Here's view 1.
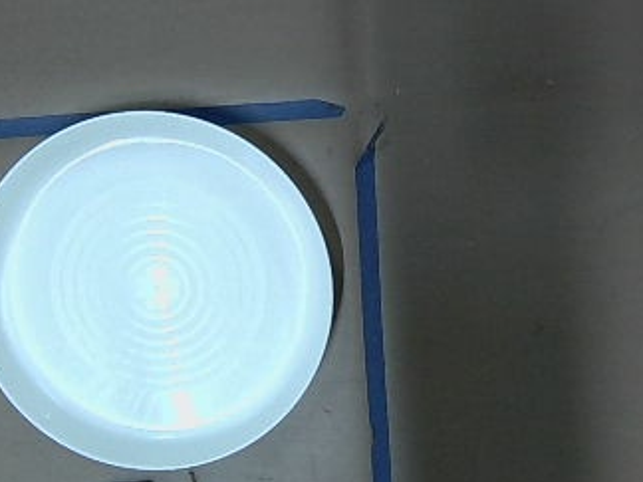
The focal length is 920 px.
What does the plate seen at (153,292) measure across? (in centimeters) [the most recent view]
Around 18.7 centimetres.

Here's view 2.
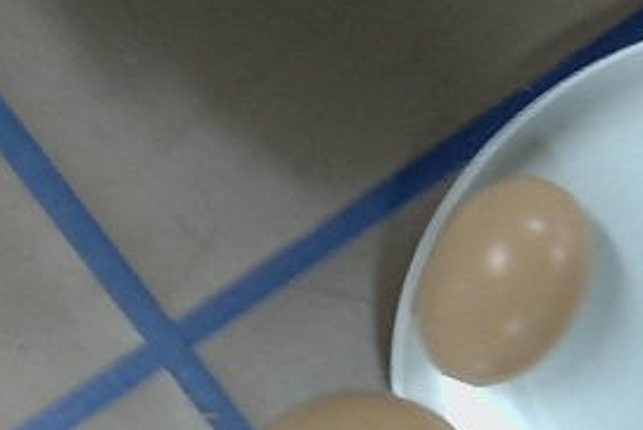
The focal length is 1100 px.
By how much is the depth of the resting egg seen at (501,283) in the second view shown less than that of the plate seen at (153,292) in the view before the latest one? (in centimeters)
18.5 centimetres.

